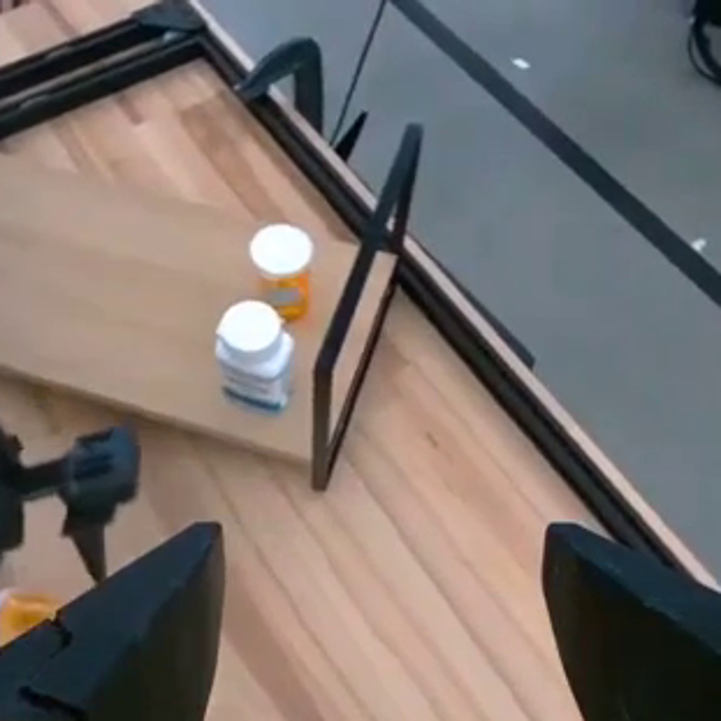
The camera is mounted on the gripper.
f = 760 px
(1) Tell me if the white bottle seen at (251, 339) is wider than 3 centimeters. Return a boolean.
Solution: True
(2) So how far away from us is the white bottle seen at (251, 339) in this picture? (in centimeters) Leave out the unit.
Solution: 48.3
